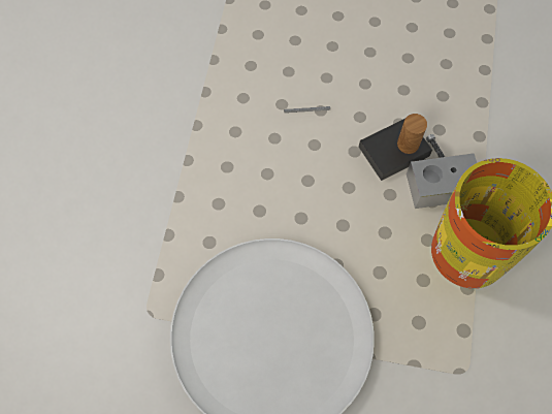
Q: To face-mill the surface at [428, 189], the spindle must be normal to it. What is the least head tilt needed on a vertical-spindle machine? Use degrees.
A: 1 degree
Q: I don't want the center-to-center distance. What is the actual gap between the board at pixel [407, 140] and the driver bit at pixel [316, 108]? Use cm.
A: 5.2 cm
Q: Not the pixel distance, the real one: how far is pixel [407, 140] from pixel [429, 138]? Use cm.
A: 4.7 cm
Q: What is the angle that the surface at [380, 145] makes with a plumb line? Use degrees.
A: 90 degrees
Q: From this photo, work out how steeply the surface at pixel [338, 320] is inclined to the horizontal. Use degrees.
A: 0 degrees
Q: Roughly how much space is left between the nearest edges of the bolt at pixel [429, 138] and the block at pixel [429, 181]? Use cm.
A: 0.7 cm
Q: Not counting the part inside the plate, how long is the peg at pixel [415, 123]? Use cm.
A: 4.2 cm
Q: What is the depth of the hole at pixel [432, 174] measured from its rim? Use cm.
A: 1.3 cm
